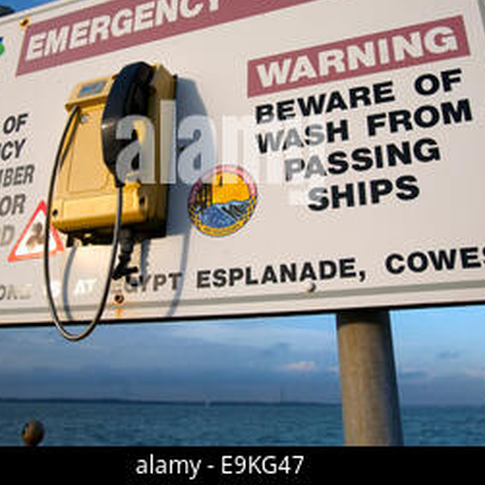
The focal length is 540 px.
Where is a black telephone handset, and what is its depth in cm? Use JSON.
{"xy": [124, 107], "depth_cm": 83.9}
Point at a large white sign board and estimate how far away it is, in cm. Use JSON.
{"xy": [285, 113], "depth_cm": 86.0}
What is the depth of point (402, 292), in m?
0.695
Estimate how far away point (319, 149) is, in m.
0.813
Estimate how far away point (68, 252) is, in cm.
90.4
